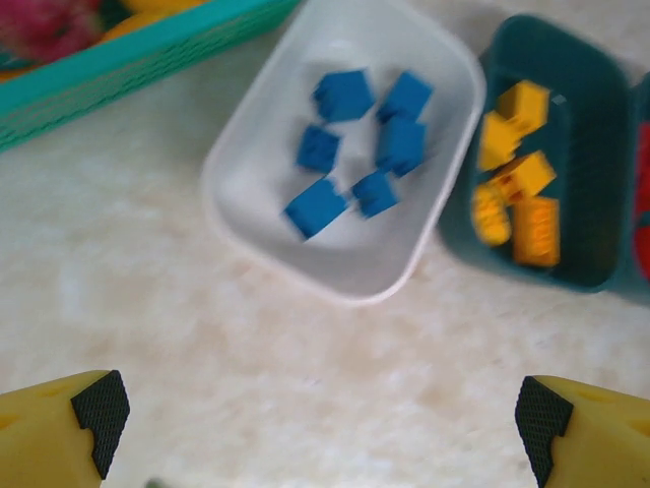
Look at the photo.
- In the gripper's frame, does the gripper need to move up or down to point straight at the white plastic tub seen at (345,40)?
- up
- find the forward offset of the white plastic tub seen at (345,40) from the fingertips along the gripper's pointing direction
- 33.8 centimeters
